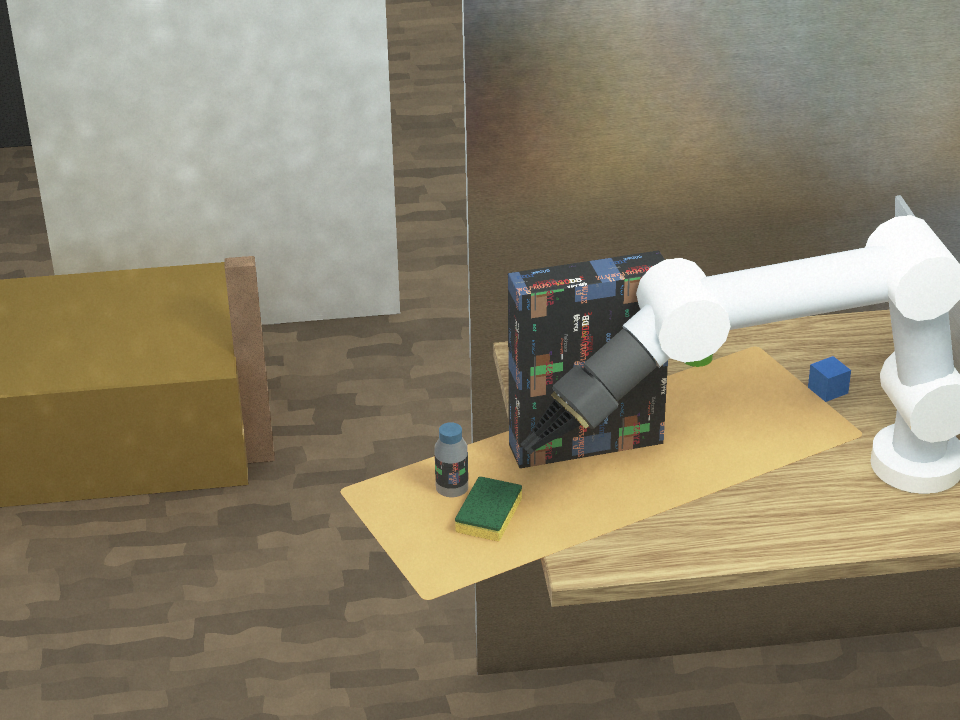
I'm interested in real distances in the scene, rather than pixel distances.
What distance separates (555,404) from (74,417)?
1.668 metres

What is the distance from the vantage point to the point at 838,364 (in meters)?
2.573

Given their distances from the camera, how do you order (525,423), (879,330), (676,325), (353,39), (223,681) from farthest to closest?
1. (353,39)
2. (223,681)
3. (879,330)
4. (525,423)
5. (676,325)

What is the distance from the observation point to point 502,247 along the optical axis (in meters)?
2.869

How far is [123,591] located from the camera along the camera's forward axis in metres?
3.601

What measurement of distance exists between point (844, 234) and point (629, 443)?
2.222 ft

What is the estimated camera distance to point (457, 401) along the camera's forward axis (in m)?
4.105

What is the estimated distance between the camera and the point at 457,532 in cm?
234.5

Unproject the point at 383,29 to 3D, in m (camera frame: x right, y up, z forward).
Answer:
(-0.210, 0.721, 3.970)

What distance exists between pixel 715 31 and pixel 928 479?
758mm

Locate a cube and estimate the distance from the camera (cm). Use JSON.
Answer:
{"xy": [829, 378], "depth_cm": 254.6}

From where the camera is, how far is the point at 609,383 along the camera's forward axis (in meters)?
2.258

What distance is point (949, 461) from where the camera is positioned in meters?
2.398

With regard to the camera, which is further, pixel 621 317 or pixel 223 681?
pixel 223 681

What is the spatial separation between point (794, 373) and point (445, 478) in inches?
22.40

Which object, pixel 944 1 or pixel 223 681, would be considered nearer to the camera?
pixel 944 1

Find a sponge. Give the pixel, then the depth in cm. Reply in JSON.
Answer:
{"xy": [488, 508], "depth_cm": 234.9}

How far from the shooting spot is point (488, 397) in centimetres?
303.3

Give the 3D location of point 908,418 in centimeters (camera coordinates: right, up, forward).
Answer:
(54.9, -7.5, 233.2)
